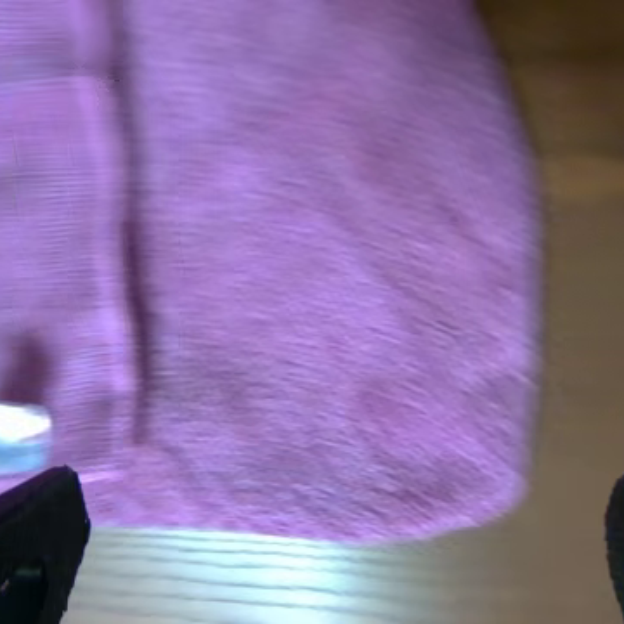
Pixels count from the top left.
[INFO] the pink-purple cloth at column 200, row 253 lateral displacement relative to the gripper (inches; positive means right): -2.0
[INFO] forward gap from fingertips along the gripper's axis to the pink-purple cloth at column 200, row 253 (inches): 4.6
